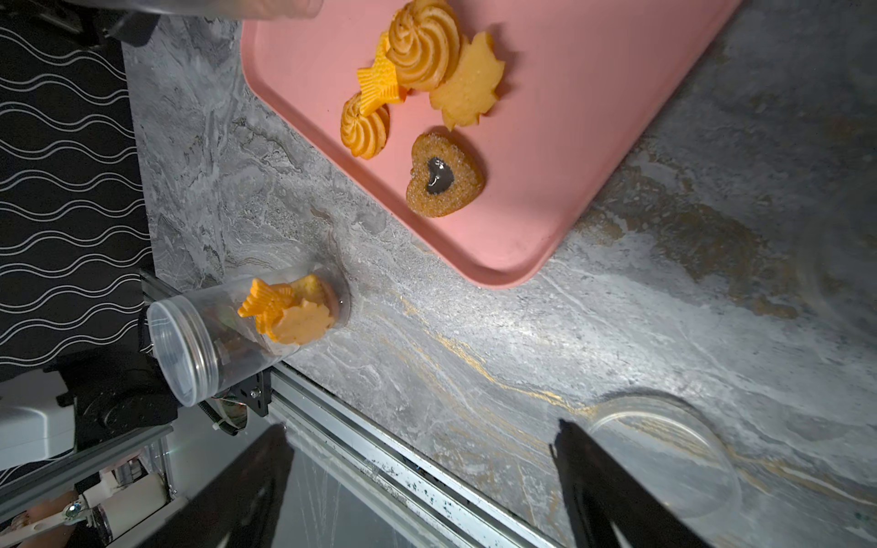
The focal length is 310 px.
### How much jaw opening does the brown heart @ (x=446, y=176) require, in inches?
That'd be about 2 in.

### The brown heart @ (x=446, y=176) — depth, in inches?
Estimated at 7 in.

